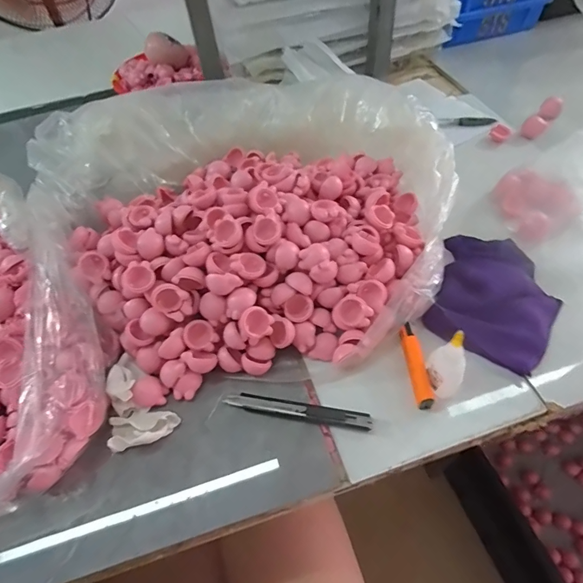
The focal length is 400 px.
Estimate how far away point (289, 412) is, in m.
0.36
